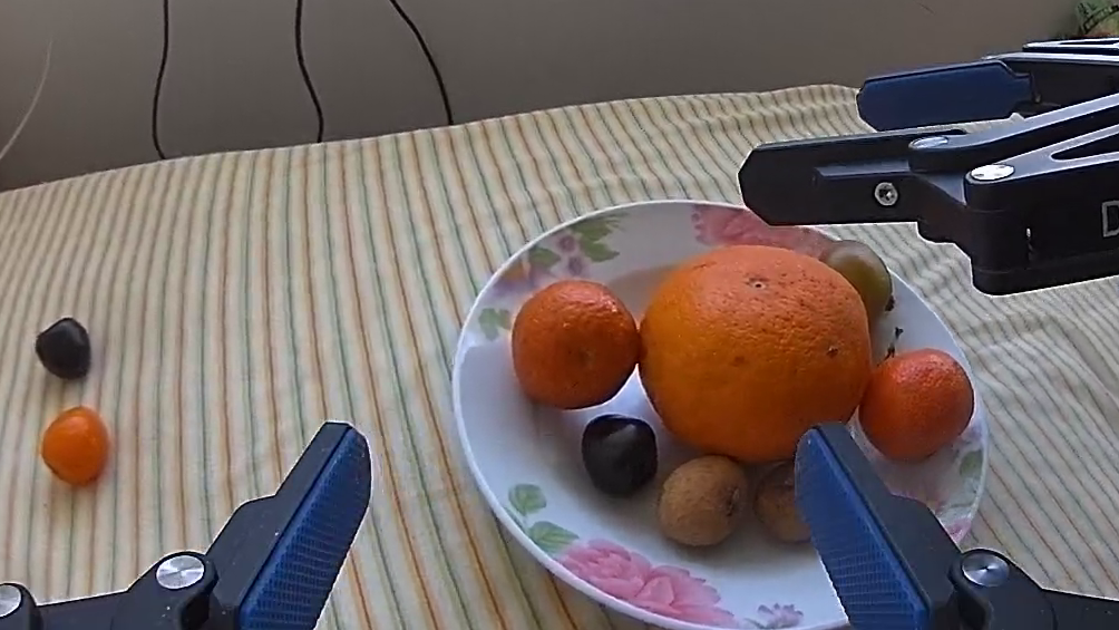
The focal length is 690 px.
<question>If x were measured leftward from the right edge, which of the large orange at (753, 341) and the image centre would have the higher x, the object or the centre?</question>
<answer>The centre.</answer>
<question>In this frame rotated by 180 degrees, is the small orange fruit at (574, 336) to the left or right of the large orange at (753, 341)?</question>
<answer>Right.</answer>
